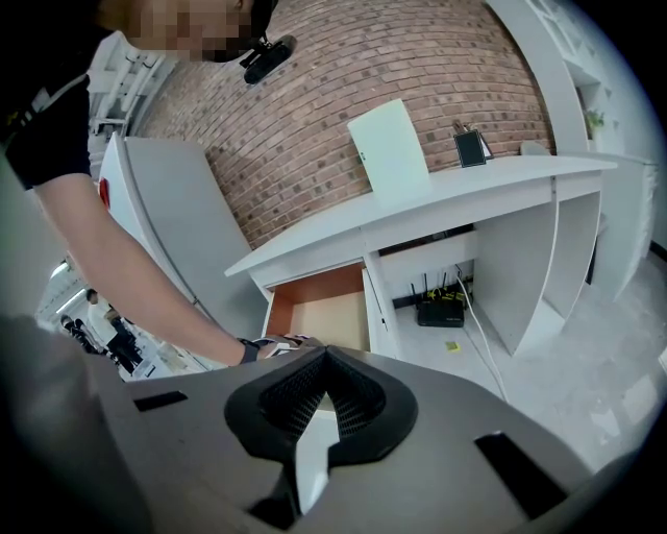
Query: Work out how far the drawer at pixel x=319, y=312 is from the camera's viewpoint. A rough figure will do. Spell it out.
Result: four hundred seventy-four millimetres
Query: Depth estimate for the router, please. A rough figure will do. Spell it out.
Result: seven hundred fifty-five millimetres
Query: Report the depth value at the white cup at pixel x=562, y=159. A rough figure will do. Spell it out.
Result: not found
